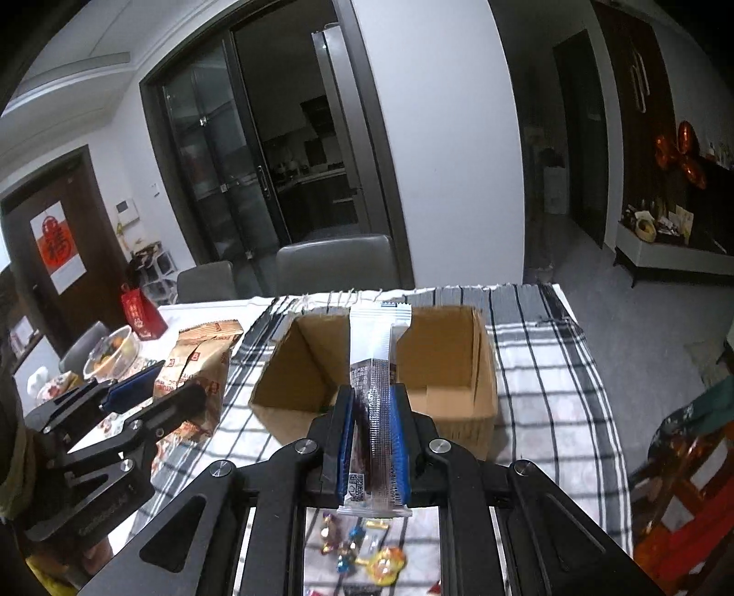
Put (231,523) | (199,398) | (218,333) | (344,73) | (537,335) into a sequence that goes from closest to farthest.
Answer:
(231,523)
(199,398)
(218,333)
(537,335)
(344,73)

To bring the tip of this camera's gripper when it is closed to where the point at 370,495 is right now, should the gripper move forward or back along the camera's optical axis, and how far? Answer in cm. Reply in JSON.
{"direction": "back", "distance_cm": 2.9}

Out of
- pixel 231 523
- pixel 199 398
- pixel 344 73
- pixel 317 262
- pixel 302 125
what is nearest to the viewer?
pixel 231 523

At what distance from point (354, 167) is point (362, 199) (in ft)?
0.651

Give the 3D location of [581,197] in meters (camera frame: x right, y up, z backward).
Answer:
(2.220, 1.249, -2.173)

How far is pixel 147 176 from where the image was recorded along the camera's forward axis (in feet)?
4.612

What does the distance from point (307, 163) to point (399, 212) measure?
284.7 cm

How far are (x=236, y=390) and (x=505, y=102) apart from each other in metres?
1.381

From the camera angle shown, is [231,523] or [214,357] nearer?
[231,523]

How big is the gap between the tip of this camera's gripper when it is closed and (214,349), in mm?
99

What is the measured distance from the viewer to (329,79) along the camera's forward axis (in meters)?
1.125

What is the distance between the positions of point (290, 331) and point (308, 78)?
11.857ft

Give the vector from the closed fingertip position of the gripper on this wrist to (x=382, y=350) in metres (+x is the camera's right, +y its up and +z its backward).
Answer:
(0.004, 0.020, -0.003)

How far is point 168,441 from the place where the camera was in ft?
1.318

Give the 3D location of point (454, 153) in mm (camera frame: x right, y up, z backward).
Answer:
(366, 710, -1056)

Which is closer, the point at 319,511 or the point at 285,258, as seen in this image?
the point at 319,511

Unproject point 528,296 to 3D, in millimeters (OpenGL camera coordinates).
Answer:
(329, 40, -528)

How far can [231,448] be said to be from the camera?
1.250 ft

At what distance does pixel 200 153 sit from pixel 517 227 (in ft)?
6.365

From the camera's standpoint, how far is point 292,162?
338.7 centimetres

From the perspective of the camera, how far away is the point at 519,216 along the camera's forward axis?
3.787 feet

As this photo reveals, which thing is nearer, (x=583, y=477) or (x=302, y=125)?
(x=583, y=477)

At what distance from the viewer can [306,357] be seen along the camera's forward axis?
38.3 cm

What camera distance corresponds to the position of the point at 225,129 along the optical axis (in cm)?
126.0

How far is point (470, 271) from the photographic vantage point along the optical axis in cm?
139.8

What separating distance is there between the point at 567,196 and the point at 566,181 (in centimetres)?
18.1

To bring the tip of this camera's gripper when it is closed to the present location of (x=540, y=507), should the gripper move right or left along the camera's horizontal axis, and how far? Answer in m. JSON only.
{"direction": "right", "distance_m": 0.040}
